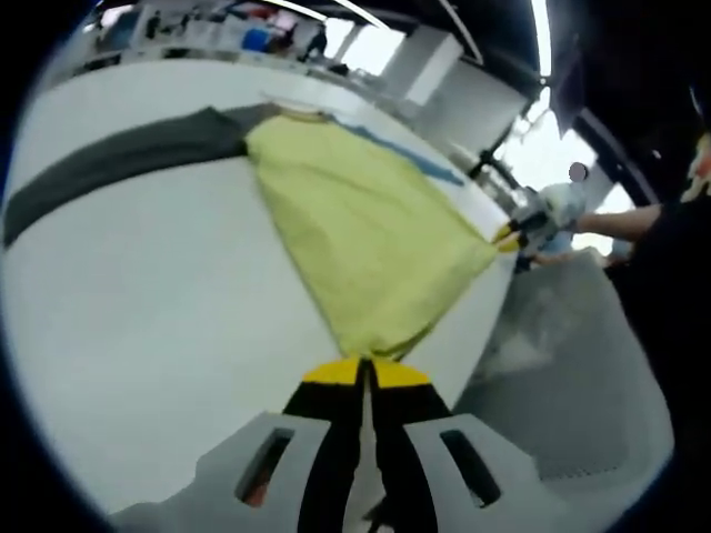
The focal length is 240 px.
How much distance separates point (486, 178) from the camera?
1.961 meters

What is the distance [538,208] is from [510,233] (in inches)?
2.91

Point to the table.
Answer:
[144, 300]

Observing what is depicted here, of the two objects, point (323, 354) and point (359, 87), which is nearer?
point (323, 354)

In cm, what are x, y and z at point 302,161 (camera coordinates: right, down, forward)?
(-6.9, -11.0, 24.4)

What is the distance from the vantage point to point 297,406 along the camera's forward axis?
2.67 inches

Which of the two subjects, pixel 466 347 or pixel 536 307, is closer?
pixel 466 347

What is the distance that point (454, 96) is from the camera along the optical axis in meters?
3.871

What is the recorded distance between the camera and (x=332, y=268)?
0.167 metres

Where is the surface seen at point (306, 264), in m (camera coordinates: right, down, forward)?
(-0.040, 0.004, 0.159)

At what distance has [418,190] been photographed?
37.7 cm

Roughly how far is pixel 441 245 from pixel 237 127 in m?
0.304

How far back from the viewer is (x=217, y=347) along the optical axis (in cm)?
9.6

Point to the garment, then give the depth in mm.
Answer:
[361, 228], 217 mm

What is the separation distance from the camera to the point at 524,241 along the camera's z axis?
1.145ft

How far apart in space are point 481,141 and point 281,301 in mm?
5137

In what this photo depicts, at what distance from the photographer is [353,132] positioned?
43.9 cm

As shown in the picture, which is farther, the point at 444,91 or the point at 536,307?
the point at 444,91

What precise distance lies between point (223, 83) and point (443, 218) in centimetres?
56.2
